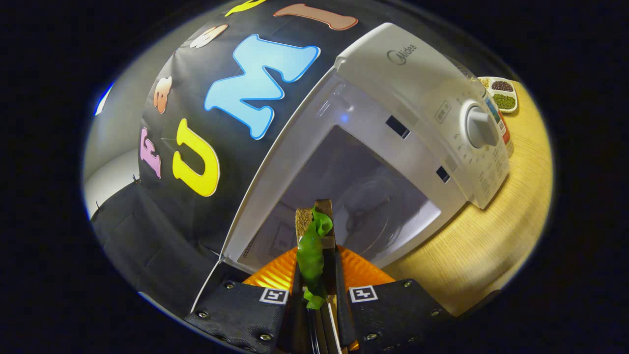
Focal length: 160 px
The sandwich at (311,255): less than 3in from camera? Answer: No.
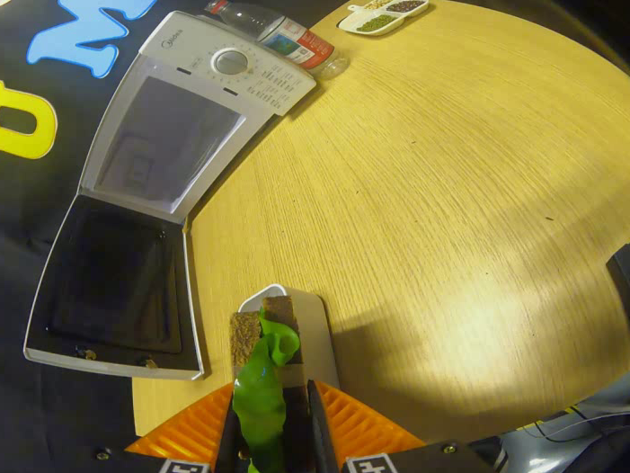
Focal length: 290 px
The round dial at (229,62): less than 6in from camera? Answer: No.
